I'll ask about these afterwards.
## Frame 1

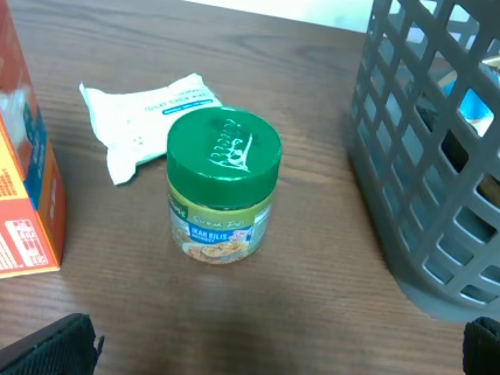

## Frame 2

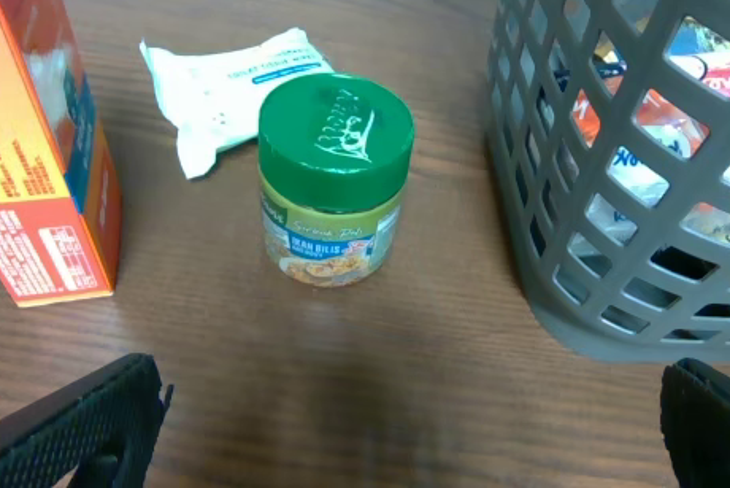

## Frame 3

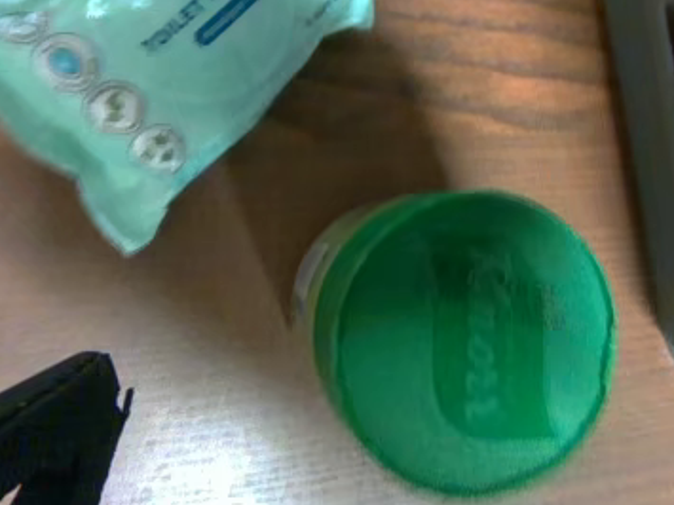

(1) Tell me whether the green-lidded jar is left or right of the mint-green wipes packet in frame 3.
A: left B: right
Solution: B
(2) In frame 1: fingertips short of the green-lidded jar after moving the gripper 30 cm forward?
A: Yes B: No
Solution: B
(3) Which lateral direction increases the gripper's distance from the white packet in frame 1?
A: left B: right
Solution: B
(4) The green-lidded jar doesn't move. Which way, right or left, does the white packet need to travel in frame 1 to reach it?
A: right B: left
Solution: A
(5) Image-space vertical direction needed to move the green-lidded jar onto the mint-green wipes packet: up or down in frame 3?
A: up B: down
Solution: A
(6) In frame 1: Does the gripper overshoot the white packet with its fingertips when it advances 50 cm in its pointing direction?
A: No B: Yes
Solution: B
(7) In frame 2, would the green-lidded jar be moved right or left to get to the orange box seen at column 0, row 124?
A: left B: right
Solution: A
